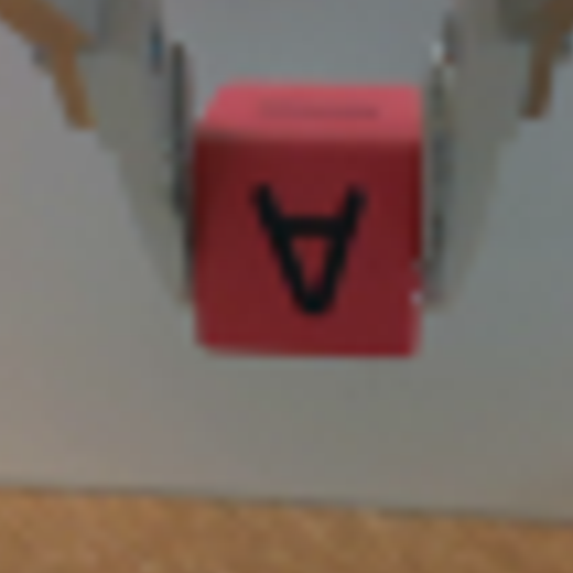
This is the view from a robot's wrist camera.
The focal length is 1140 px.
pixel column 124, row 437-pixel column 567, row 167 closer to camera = pixel column 567, row 167
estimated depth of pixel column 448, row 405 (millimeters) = 385
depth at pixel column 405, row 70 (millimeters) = 298
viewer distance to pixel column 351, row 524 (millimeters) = 423
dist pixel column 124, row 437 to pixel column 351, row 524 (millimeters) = 89
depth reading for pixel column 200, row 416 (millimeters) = 403
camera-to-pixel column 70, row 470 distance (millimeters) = 431
